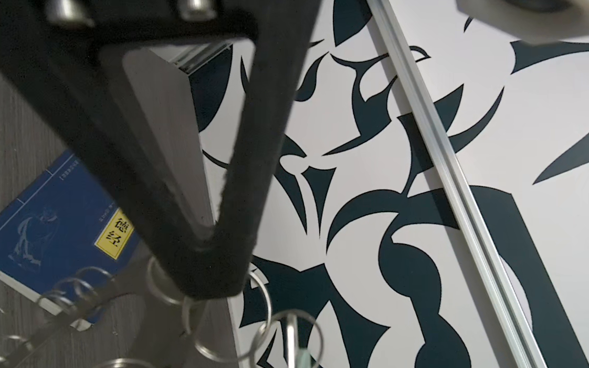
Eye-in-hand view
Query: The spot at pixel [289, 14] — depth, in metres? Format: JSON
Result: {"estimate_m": 0.066}
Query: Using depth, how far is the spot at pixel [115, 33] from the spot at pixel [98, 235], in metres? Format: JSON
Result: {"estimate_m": 0.412}
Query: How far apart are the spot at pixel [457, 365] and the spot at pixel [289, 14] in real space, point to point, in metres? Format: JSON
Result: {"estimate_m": 0.516}
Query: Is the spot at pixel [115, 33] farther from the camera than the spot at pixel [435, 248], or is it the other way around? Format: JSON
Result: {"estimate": "spot at pixel [435, 248]"}
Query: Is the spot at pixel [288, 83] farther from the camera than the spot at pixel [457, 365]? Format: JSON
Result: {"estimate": false}
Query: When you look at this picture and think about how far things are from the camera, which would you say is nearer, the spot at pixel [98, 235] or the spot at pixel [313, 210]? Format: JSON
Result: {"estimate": "spot at pixel [98, 235]"}
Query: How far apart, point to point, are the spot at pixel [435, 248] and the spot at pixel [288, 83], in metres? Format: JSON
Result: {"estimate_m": 0.485}
